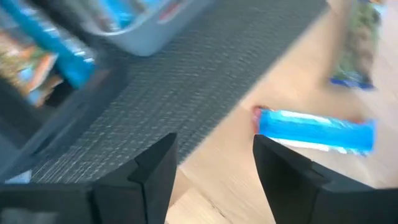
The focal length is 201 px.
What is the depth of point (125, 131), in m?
0.204
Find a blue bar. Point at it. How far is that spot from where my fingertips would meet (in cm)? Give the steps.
Where the fingertips would meet: pixel (219, 146), depth ≈ 10.9 cm
Blue bar: pixel (317, 132), depth ≈ 18.2 cm
Forward = object depth - fingertip depth = 18.2 - 10.9 = 7.3 cm
Right of the fingertips ≈ 9.7 cm
Down from the fingertips ≈ 0.0 cm
Total distance = sqrt(forward^2 + right^2 + down^2) = sqrt(7.3^2 + 9.7^2 + 0.0^2) = 12.1 cm
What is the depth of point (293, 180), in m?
0.071
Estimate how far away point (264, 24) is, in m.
0.208
